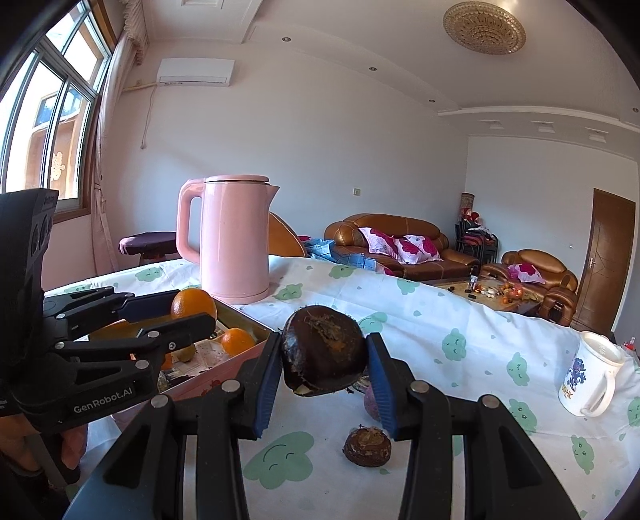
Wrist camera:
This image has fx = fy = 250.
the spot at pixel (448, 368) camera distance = 28.6 centimetres
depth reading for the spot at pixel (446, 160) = 353.6 centimetres
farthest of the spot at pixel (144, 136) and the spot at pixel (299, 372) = The spot at pixel (144, 136)
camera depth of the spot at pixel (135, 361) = 8.5 centimetres
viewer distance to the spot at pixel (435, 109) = 305.1 centimetres
